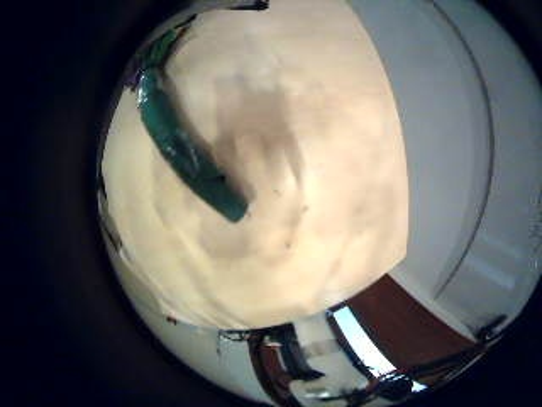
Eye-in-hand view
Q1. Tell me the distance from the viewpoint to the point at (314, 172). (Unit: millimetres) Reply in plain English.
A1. Relative to the camera, the point at (314, 172) sits at a depth of 158 mm.

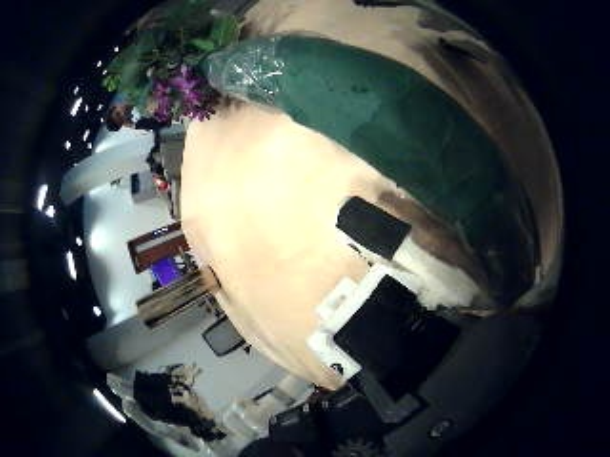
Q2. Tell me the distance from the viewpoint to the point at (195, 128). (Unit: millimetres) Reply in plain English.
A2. Relative to the camera, the point at (195, 128) sits at a depth of 208 mm.

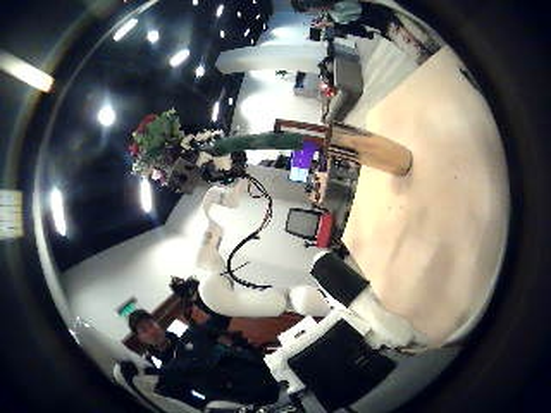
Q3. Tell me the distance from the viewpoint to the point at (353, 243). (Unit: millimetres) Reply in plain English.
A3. Relative to the camera, the point at (353, 243) sits at a depth of 551 mm.

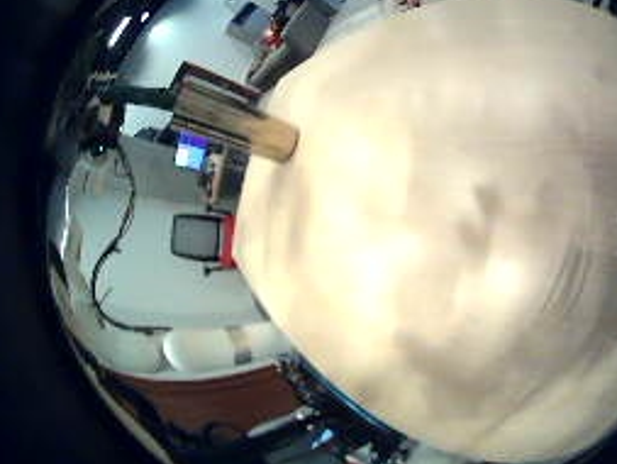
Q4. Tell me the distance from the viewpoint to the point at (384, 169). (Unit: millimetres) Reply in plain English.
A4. Relative to the camera, the point at (384, 169) sits at a depth of 217 mm.

